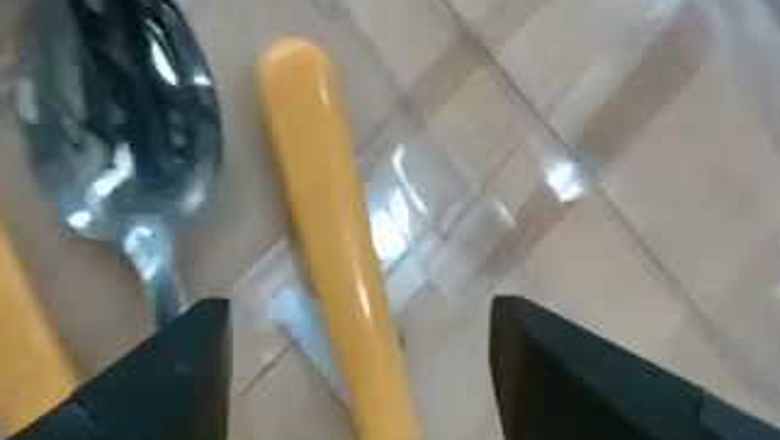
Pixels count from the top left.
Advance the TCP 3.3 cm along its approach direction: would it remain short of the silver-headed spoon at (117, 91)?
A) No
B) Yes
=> B)
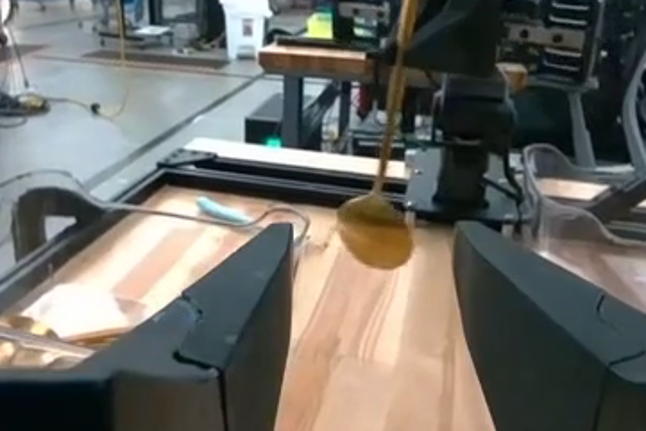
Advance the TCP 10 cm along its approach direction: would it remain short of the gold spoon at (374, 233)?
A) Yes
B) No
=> A)
